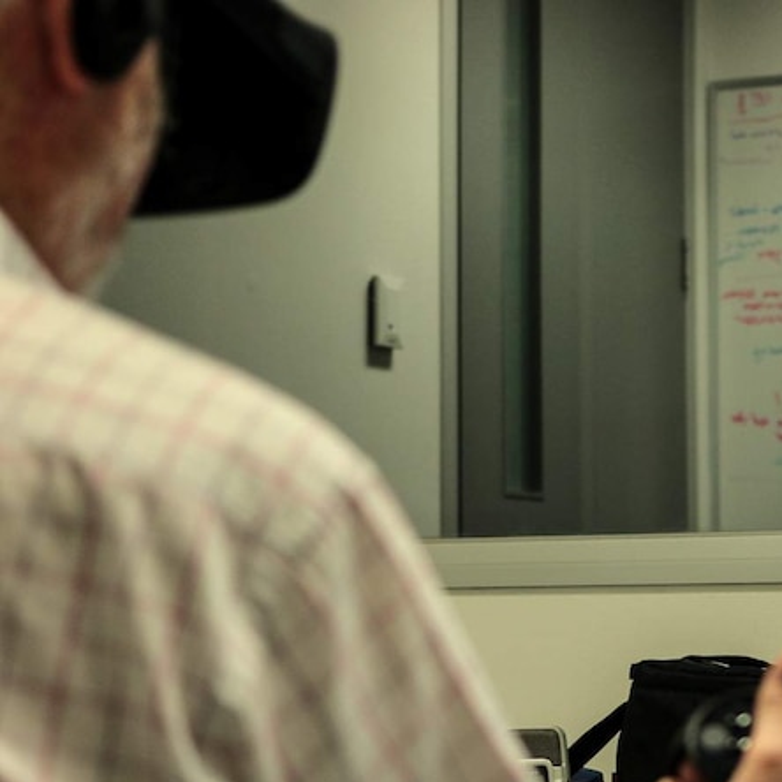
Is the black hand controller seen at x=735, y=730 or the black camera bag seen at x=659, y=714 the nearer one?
The black hand controller is nearer.

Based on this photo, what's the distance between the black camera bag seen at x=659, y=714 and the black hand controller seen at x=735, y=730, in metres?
Best guess: 1.090 m.

